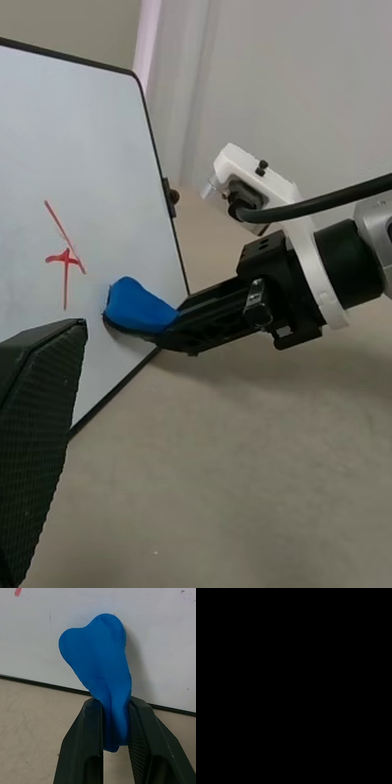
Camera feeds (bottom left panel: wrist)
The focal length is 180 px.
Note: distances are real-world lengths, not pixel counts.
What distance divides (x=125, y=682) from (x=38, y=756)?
3.49 inches

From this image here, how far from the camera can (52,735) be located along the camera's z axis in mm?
134

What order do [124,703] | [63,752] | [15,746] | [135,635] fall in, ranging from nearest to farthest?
1. [63,752]
2. [124,703]
3. [135,635]
4. [15,746]

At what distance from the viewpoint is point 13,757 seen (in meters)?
0.128

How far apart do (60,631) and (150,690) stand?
7.4cm

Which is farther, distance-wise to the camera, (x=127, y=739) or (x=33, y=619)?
(x=33, y=619)

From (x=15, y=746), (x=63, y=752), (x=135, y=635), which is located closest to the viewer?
(x=63, y=752)

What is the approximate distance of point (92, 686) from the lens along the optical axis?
0.089 meters

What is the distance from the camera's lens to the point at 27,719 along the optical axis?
0.137 m

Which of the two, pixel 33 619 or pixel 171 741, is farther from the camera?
pixel 33 619

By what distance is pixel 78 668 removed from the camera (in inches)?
3.62

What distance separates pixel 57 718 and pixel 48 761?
3.2 cm

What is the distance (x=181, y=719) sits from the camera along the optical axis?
137mm

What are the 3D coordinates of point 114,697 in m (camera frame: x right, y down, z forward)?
(0.008, 0.006, 0.086)

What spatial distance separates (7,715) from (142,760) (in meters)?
0.113

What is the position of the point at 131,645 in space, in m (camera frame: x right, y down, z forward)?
(0.021, -0.025, 0.109)

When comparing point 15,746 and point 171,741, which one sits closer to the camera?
point 171,741

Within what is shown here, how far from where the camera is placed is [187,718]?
0.138 metres

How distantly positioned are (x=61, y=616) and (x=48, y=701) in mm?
69

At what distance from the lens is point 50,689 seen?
0.467 ft

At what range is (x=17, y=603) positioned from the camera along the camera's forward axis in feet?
0.330

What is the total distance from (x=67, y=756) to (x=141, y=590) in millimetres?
86

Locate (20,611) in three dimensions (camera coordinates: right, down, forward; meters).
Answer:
(-0.047, -0.045, 0.104)
